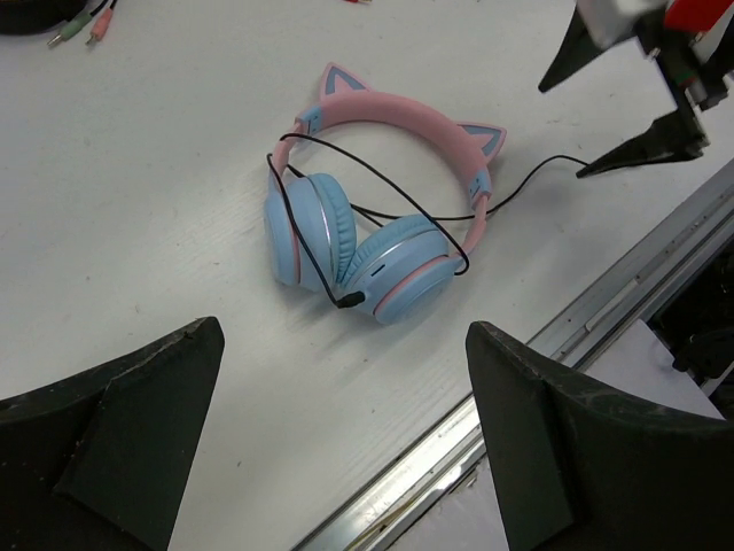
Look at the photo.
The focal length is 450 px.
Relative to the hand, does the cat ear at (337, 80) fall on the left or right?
left
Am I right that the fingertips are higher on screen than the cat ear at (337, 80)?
no
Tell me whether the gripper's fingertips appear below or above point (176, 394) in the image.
above
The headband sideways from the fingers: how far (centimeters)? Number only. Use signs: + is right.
9.8
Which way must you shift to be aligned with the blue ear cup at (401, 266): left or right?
right
